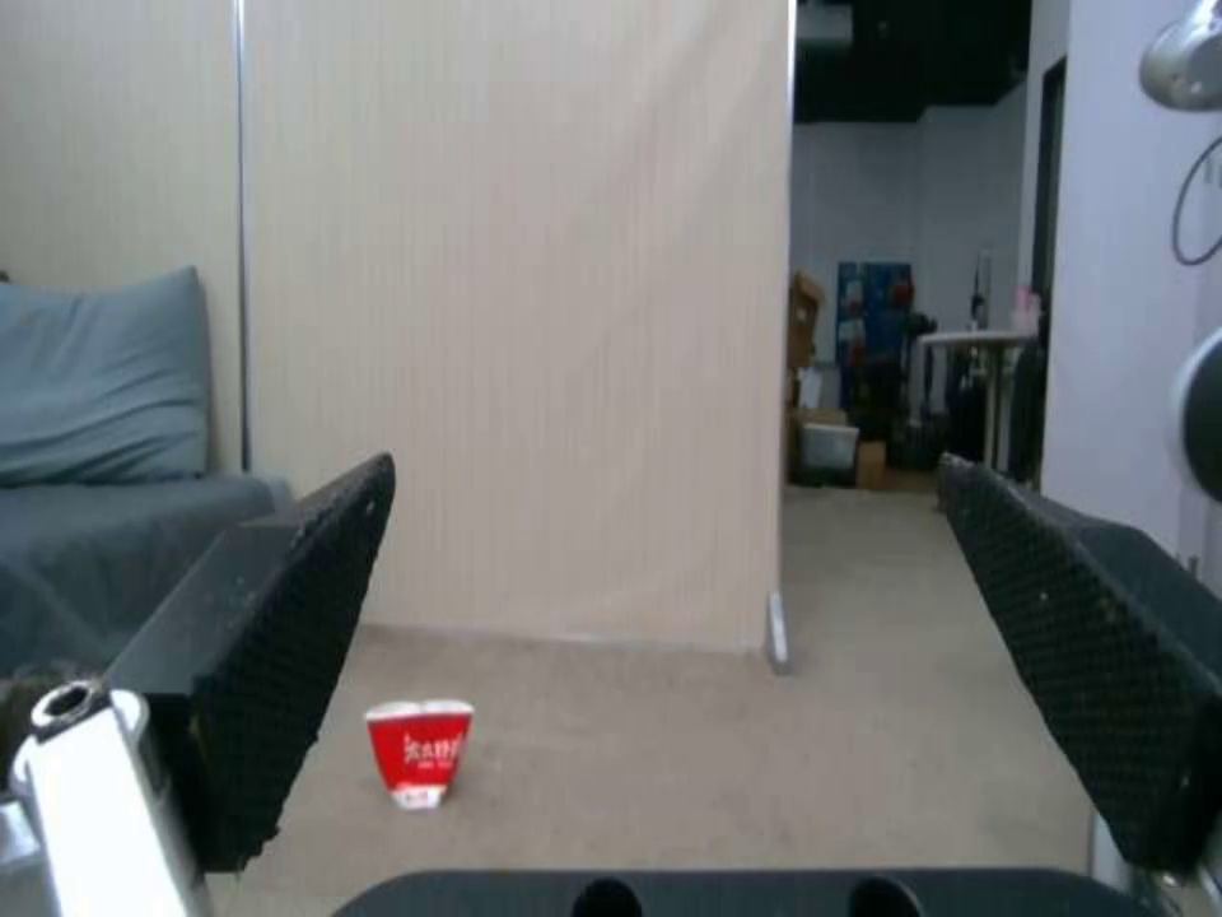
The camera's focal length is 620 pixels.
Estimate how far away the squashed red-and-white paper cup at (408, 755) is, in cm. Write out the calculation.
Real span ≈ 12.2 cm
Edges: (374, 757), (462, 752)
Span in the image = √((462 - 374)² + (757 - 752)²) = 88 px
Distance = focal length × real span / span in the image = 620 × 12.2 / 88 = 86.0 cm
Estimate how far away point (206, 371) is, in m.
1.50
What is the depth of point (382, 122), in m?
1.46
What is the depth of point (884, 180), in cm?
536.3
